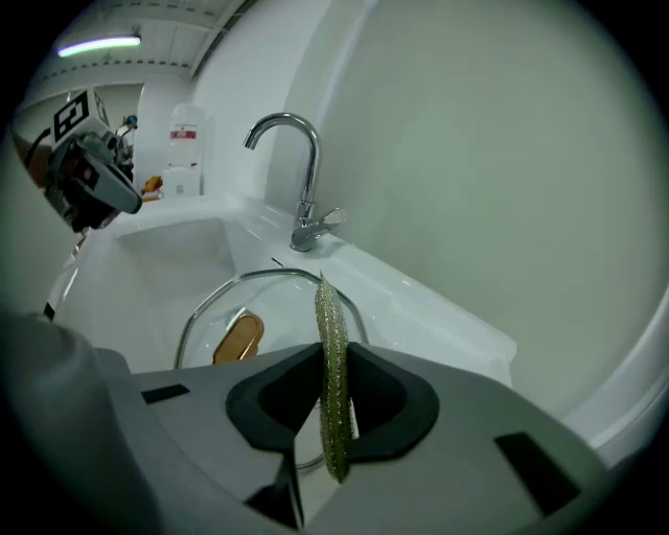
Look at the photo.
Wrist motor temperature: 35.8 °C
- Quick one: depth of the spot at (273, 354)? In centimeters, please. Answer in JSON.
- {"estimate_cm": 8.2}
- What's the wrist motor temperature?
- It's 35.8 °C.
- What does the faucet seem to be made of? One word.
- Metal
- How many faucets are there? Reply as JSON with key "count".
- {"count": 1}
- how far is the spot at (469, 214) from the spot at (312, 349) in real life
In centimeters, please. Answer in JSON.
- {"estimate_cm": 44.8}
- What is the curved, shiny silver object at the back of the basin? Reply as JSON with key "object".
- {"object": "faucet"}
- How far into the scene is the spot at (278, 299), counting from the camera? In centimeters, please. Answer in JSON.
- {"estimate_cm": 32.7}
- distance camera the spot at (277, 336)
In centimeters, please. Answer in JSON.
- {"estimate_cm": 30.2}
